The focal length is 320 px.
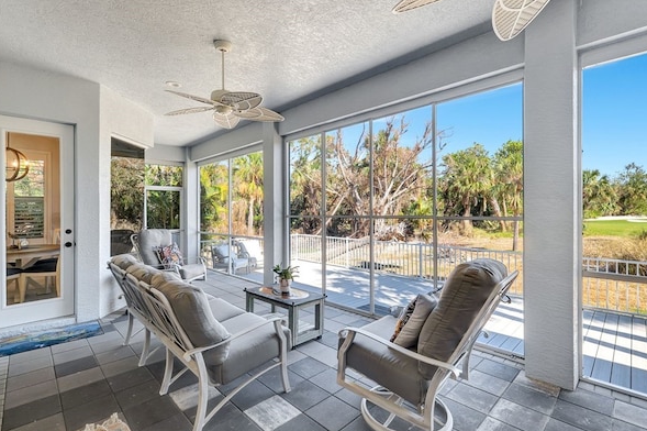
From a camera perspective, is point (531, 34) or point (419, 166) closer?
point (531, 34)

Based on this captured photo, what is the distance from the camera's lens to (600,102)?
8.64 ft

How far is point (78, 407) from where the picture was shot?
220 cm

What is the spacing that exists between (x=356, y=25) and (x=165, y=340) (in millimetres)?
2942

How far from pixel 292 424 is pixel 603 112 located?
332 centimetres

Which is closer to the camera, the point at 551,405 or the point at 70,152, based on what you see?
the point at 551,405

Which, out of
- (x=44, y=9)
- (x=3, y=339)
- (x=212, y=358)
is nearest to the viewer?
(x=212, y=358)

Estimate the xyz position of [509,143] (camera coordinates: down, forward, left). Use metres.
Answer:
(-0.69, 3.13, -1.79)

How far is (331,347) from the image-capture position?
126 inches

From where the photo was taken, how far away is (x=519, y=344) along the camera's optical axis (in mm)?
3139

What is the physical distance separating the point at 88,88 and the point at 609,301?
635cm

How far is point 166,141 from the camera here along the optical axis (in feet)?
22.7

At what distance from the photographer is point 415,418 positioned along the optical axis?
1.80 meters

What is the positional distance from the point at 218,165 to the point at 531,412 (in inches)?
257

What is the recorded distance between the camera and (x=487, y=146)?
10.7 ft

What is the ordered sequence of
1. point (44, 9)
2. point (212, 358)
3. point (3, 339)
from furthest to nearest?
point (3, 339)
point (44, 9)
point (212, 358)

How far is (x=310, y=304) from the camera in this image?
3.24m

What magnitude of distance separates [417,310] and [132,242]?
15.5 ft

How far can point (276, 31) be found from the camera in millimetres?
2861

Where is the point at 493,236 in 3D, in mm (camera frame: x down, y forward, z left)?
(214, 3237, -1697)

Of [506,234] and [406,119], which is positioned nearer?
[506,234]

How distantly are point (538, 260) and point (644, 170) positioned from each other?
3.30 feet

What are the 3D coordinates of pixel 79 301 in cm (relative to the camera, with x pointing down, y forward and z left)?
(104, 383, 294)
